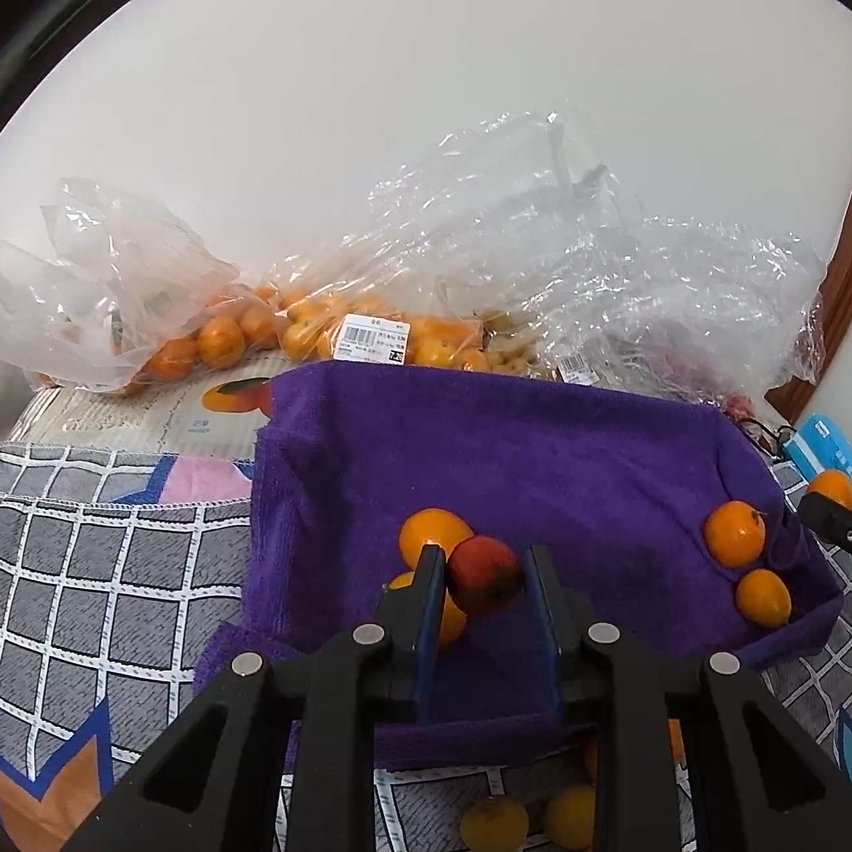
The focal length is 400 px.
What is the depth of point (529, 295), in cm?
30.9
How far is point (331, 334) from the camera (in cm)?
27.7
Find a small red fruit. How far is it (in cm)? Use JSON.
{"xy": [484, 572], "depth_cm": 11.3}
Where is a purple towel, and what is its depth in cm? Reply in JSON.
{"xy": [615, 480], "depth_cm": 26.2}
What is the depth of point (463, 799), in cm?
10.9
